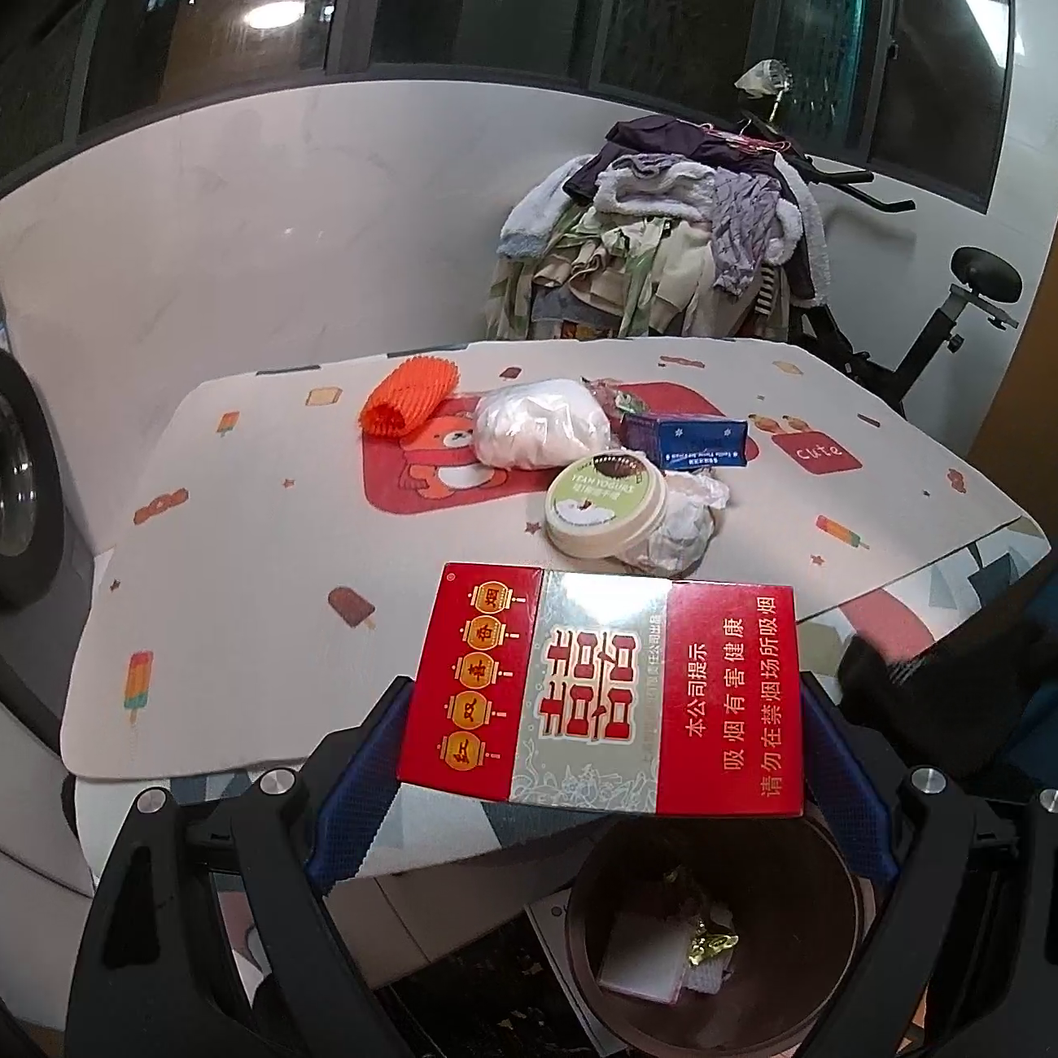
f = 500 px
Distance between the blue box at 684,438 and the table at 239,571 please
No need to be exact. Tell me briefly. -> ~35 cm
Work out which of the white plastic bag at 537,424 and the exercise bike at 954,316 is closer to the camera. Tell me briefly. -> The white plastic bag is nearer the lens.
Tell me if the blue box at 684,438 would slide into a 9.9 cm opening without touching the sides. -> Yes.
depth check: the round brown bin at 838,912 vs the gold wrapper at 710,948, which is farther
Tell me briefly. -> the gold wrapper
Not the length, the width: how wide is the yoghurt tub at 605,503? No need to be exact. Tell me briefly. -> I'd estimate 8 cm.
